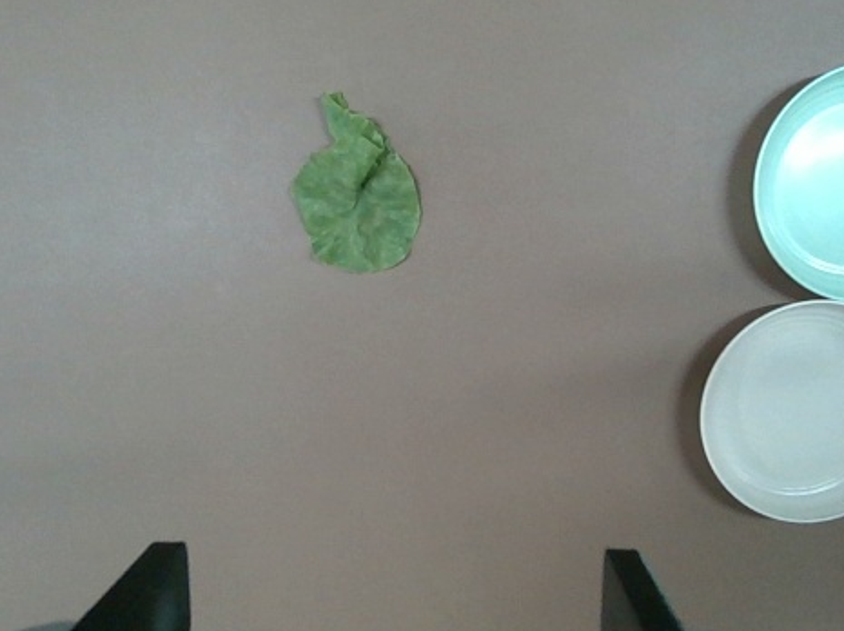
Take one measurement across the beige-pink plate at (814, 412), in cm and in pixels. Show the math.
Real size ≈ 19.7 cm
Edge pixels: (814, 301), (814, 523)
Apparent size = 523 - 301 = 222 px
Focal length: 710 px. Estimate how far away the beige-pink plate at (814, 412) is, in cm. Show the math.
Distance = focal length · real size / apparent size = 710 · 19.7 / 222 = 63.0 cm
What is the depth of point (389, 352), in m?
0.614
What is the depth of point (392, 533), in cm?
63.6
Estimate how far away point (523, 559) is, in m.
0.640
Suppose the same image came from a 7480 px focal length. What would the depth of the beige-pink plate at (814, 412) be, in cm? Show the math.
Distance = focal length · real size / apparent size = 7480 · 19.7 / 222 = 663.8 cm
